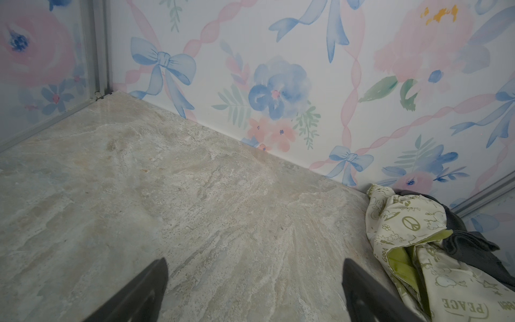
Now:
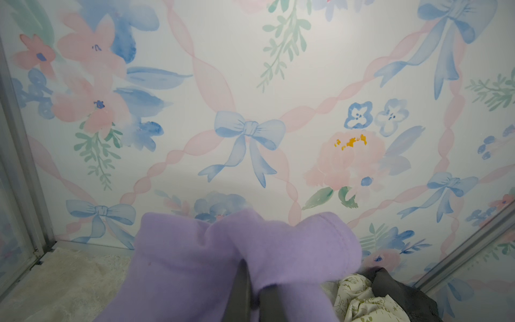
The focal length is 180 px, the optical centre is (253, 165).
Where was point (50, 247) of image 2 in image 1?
[110, 92]
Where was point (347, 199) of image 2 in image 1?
[407, 97]
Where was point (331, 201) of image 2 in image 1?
[391, 96]
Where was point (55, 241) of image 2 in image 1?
[112, 90]
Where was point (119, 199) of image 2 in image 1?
[184, 47]
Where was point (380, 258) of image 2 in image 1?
[413, 181]
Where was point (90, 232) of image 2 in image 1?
[147, 86]
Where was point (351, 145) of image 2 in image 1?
[438, 19]
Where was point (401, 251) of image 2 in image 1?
[436, 177]
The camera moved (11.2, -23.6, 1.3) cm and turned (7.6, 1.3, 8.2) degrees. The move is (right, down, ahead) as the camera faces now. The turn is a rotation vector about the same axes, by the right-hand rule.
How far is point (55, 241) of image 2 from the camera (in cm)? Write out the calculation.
In image 1: (112, 90)
Lens distortion: small, but non-square pixels can throw off triangulation
Depth by eye ≈ 44.2 cm
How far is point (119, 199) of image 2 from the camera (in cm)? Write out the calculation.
In image 1: (184, 47)
Lens distortion: small, but non-square pixels can throw off triangulation
Depth by eye ≈ 40.8 cm
